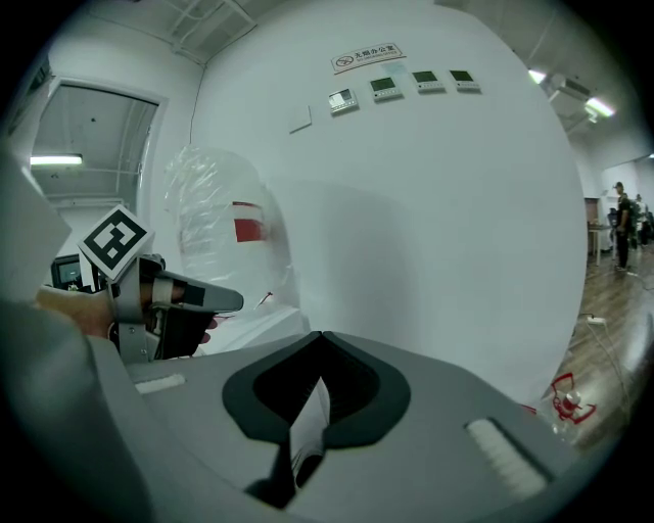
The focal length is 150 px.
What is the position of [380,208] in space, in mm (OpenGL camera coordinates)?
(132, 124, -357)

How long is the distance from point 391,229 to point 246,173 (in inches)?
16.15

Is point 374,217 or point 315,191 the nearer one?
point 374,217

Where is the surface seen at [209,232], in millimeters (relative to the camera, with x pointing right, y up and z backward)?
(-264, 61, -298)

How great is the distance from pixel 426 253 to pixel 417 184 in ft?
0.548

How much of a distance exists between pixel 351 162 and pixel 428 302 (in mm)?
412

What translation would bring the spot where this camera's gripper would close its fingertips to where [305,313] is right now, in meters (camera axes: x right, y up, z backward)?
(-0.064, -0.125, -0.383)

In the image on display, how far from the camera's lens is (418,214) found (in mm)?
324

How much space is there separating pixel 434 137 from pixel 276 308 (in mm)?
638

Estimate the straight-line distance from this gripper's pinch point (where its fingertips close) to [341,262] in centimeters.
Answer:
31.7

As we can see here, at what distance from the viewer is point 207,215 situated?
292 mm

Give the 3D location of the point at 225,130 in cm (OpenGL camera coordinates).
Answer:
(-49.2, 62.8, -53.7)

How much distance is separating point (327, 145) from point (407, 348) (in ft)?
2.035

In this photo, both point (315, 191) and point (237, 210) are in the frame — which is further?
point (315, 191)

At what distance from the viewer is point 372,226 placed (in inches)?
14.61

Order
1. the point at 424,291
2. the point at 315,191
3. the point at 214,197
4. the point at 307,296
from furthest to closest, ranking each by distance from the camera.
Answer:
1. the point at 307,296
2. the point at 315,191
3. the point at 424,291
4. the point at 214,197

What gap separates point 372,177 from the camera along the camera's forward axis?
1.154 ft

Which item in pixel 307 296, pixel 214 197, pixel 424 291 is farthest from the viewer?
pixel 307 296

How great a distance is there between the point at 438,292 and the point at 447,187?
0.253 m

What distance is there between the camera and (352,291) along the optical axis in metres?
0.417

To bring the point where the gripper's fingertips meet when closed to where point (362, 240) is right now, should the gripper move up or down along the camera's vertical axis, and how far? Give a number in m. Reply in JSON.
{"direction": "up", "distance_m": 0.101}

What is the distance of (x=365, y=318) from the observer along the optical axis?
16.20 inches

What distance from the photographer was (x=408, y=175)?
31.8 centimetres

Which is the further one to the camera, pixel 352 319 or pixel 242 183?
pixel 352 319

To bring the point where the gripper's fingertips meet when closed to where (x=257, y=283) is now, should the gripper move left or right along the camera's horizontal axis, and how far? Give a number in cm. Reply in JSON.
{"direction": "left", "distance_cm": 17.3}

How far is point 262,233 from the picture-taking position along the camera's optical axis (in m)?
0.394

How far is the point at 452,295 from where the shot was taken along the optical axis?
31.4 cm
